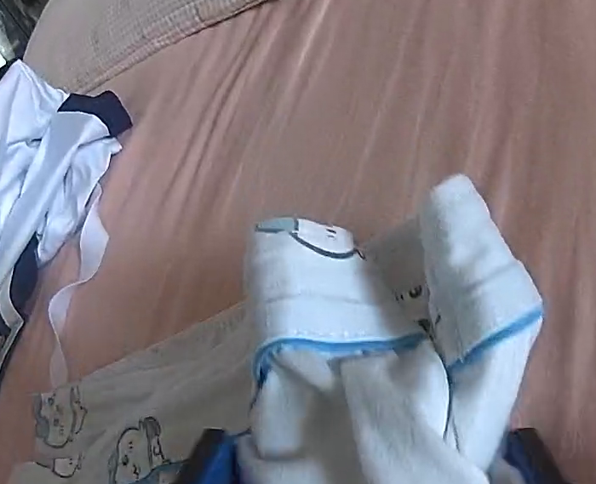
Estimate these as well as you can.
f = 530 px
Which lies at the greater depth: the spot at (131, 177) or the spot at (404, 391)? The spot at (131, 177).
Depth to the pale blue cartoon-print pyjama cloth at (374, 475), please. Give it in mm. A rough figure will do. 86 millimetres.
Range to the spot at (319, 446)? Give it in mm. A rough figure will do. 97 millimetres.
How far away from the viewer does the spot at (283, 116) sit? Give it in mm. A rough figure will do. 215 millimetres.
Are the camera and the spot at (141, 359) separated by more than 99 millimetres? Yes.
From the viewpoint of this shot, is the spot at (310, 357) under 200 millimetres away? Yes.
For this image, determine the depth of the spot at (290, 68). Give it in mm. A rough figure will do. 231 millimetres.
